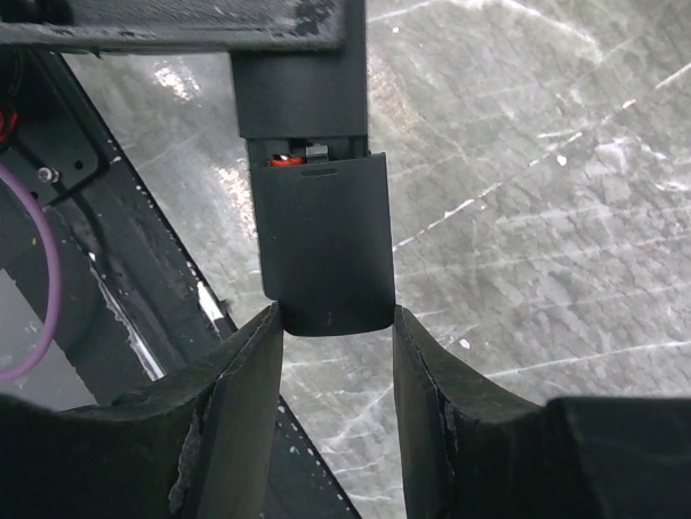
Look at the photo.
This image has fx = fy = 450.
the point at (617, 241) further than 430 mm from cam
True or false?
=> false
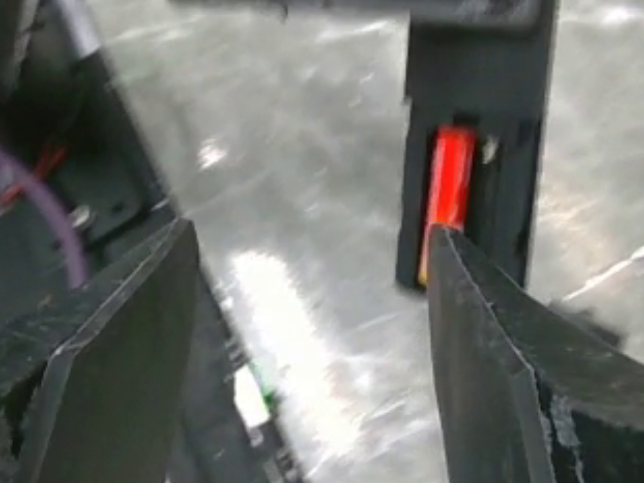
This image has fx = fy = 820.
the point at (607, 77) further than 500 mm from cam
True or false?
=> false
